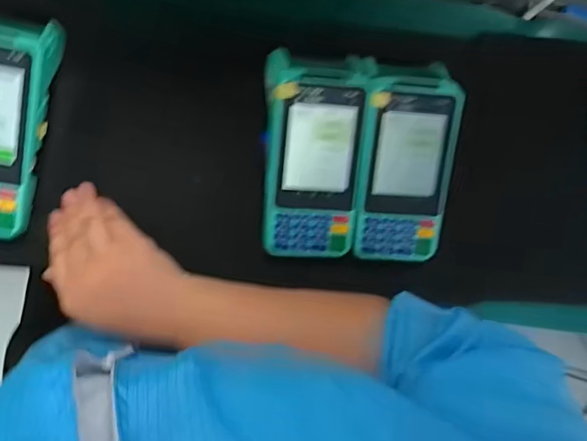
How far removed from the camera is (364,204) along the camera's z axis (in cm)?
40.6

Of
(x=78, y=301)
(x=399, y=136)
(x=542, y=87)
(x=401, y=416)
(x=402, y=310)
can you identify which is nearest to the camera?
(x=401, y=416)

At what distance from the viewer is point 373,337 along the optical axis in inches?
13.76

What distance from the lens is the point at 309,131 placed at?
37.3 cm

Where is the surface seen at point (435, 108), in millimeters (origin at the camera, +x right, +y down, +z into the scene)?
(111, -90, 396)

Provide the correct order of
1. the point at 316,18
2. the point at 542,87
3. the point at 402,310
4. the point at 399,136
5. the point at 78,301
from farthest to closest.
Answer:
1. the point at 542,87
2. the point at 316,18
3. the point at 399,136
4. the point at 402,310
5. the point at 78,301

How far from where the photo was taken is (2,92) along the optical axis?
31.5cm

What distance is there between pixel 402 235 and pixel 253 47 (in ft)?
0.783

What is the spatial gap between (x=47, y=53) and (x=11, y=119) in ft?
0.184

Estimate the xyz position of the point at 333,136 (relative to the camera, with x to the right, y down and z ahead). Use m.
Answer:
(0.029, -0.067, 0.382)

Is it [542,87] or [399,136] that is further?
[542,87]

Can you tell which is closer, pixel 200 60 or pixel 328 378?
pixel 328 378

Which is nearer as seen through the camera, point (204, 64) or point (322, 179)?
point (322, 179)

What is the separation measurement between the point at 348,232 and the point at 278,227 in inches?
2.36

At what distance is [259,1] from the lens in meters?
0.471

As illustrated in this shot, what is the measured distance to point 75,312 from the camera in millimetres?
316

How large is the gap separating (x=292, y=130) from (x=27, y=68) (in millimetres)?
200

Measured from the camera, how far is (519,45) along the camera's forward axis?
1.796ft

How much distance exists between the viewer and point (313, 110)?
373mm

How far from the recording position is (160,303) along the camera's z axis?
324 millimetres

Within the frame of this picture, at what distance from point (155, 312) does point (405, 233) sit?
21.7cm

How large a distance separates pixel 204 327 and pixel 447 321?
0.166 metres

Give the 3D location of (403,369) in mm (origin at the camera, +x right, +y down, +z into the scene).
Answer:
(71, 99, 335)
